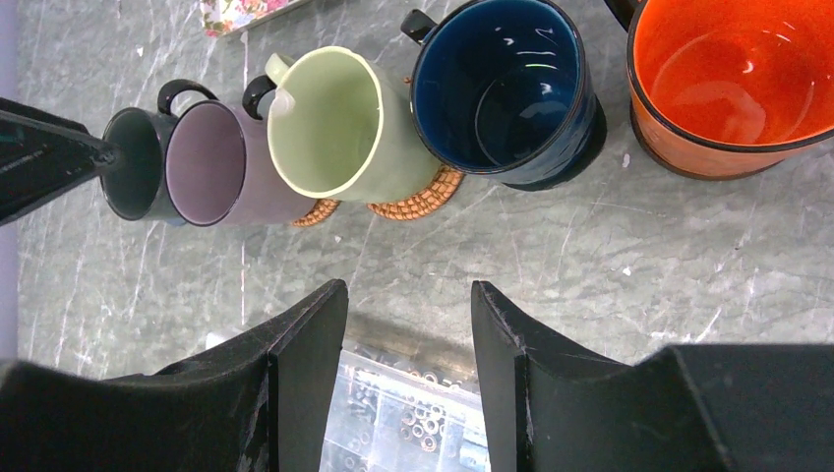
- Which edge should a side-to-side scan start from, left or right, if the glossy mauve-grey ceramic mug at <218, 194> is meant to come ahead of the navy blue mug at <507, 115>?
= left
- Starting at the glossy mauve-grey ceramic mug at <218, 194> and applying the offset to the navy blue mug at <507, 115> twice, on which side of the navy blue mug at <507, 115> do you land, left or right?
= right
